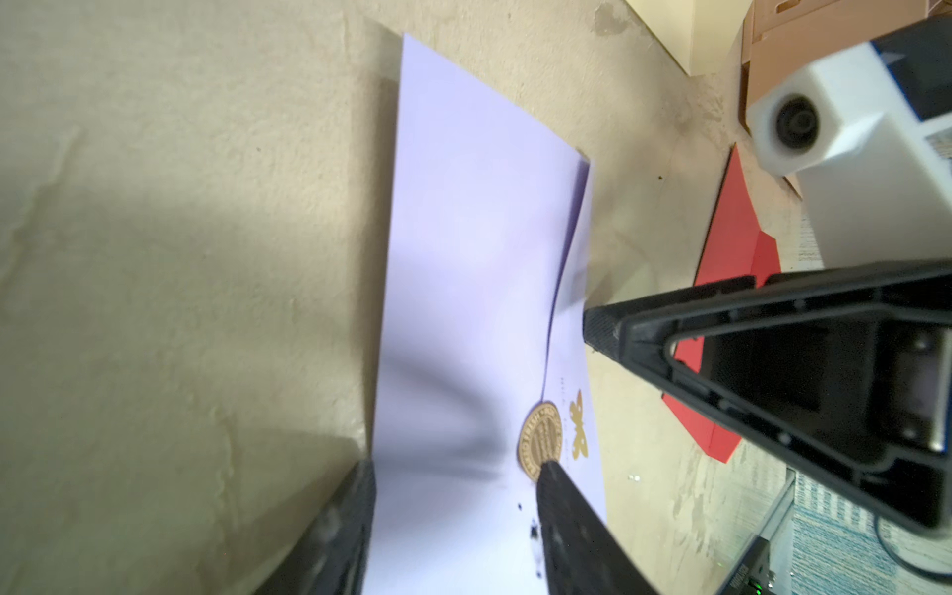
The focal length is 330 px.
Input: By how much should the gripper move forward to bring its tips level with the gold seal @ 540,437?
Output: 39 mm
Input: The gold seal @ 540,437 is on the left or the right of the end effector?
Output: Right
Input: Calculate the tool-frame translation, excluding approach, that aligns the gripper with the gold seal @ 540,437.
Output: 35 mm right, 30 mm down
